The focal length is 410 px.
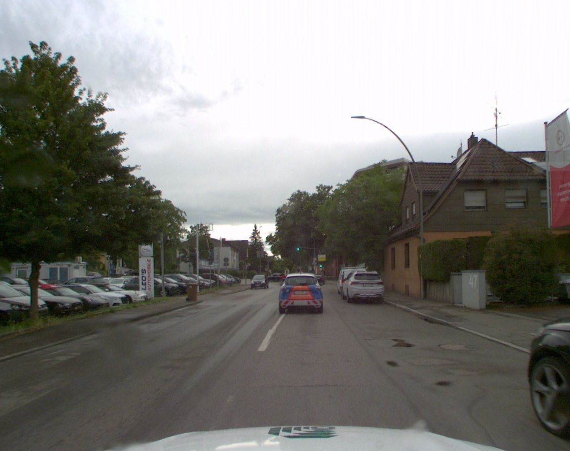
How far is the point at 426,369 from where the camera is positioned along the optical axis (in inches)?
243

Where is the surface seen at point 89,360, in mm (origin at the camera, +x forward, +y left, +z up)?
(7901, 3824, -2621)

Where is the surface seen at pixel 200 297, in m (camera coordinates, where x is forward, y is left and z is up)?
(27.42, 5.66, -4.89)

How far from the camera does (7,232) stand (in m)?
11.7

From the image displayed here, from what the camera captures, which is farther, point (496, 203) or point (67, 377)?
point (496, 203)

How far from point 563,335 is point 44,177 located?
12.4m

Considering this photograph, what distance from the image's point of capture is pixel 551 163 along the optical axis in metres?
15.7

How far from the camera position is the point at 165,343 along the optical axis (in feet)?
32.0

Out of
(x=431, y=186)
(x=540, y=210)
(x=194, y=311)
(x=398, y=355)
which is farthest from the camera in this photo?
(x=431, y=186)

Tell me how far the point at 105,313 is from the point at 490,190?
20200 millimetres

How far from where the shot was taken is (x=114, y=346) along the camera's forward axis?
9517 millimetres

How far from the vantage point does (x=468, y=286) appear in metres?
16.0

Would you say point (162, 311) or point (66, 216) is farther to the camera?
point (162, 311)

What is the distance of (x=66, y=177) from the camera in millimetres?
12002

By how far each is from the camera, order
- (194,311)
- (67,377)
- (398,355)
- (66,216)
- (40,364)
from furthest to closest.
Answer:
1. (194,311)
2. (66,216)
3. (40,364)
4. (398,355)
5. (67,377)

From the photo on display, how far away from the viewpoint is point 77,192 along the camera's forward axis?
13.6 meters

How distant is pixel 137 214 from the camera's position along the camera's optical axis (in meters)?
13.9

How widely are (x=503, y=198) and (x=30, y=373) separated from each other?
22840 mm

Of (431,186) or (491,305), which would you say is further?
(431,186)

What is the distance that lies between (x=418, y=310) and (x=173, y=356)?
35.0 ft

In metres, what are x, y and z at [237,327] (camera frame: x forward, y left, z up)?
(11.79, 1.36, -2.96)

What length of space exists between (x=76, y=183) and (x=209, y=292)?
75.3 feet

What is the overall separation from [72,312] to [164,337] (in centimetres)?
828
